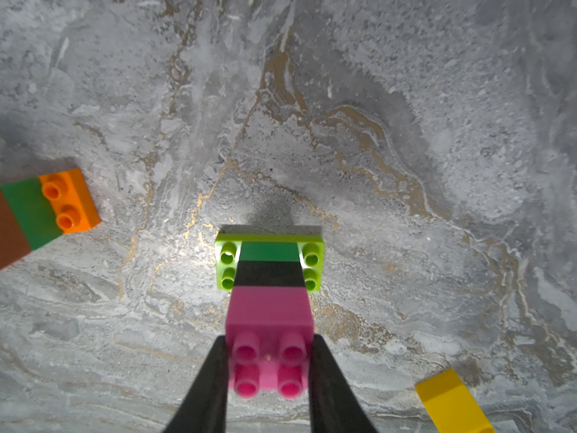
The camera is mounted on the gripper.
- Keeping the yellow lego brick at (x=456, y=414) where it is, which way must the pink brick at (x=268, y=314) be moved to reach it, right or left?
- Right
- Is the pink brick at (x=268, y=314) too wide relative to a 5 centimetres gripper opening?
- No
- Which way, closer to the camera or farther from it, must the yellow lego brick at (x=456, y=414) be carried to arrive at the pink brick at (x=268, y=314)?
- Closer
